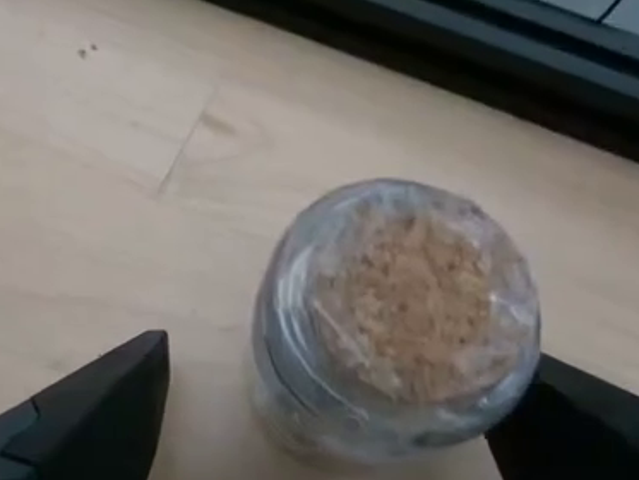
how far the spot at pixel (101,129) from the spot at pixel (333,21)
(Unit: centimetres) Roughly 7.1 centimetres
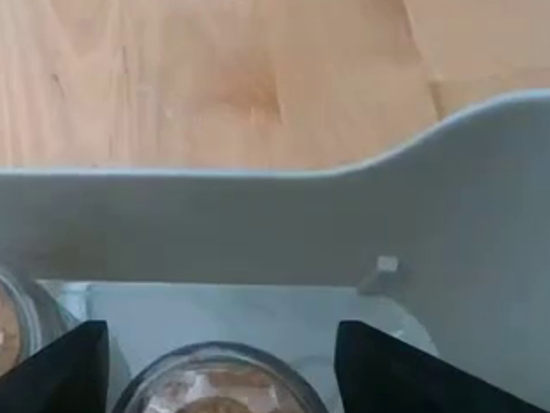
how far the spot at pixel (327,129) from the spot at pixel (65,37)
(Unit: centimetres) Roughly 9.2 centimetres
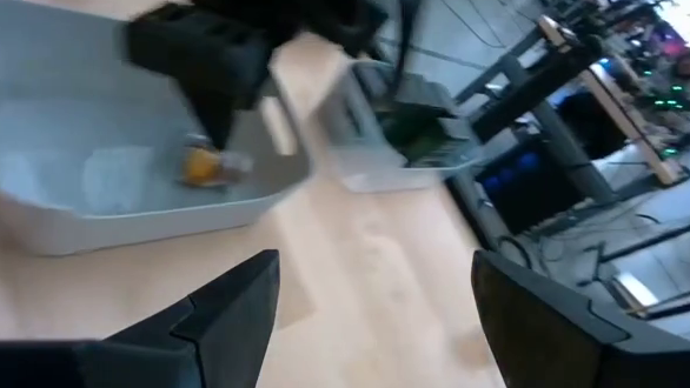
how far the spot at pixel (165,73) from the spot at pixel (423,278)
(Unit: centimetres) Roughly 35.0 centimetres
